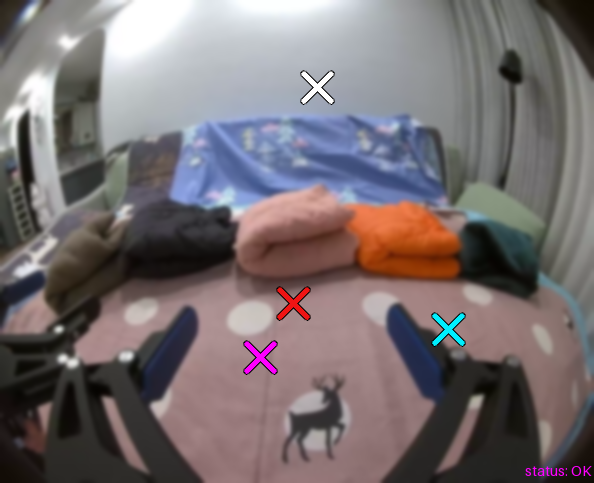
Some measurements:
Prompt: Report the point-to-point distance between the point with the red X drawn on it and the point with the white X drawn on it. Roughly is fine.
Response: 1244 millimetres.

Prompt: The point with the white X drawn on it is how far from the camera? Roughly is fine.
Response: 1090 millimetres.

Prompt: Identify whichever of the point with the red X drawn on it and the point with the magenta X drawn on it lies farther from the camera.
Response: The point with the red X drawn on it.

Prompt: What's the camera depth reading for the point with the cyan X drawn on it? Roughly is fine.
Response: 258 millimetres.

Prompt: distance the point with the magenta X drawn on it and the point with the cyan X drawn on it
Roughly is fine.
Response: 265 millimetres.

